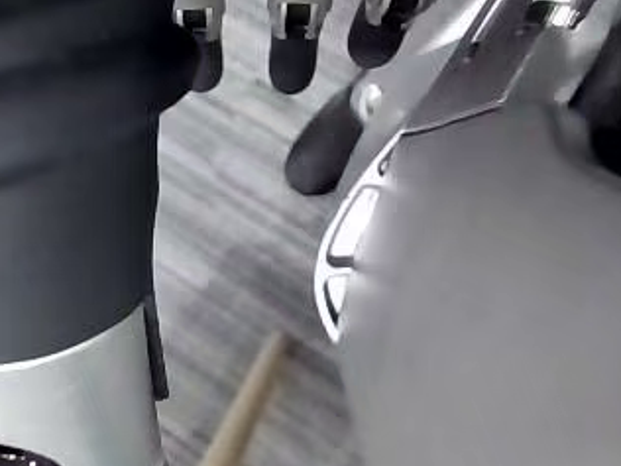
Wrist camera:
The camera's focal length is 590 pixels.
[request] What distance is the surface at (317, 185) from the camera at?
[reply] Approximately 59.0 cm
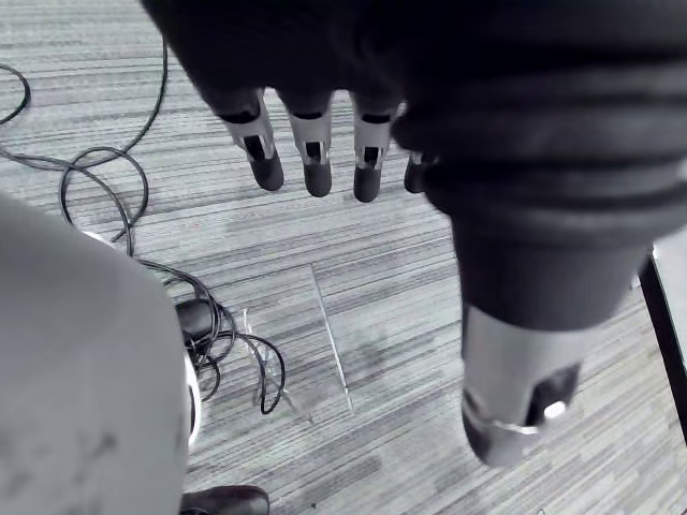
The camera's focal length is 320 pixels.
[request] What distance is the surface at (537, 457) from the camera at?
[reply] Approximately 70.5 cm
